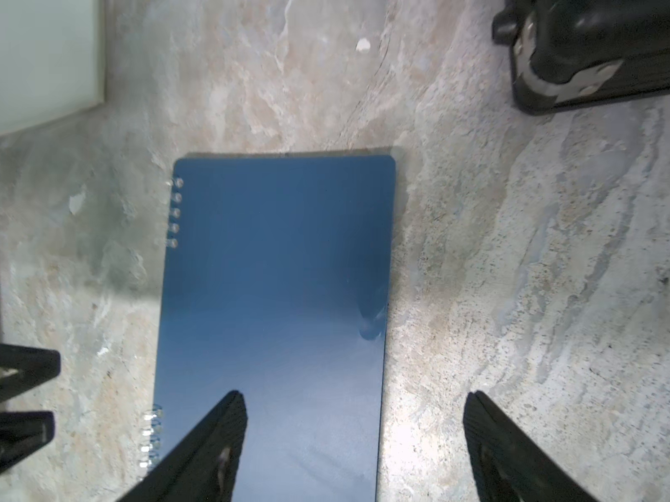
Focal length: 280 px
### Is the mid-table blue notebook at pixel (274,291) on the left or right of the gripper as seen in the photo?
left

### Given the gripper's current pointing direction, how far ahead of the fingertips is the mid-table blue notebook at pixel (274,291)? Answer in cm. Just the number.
8.9

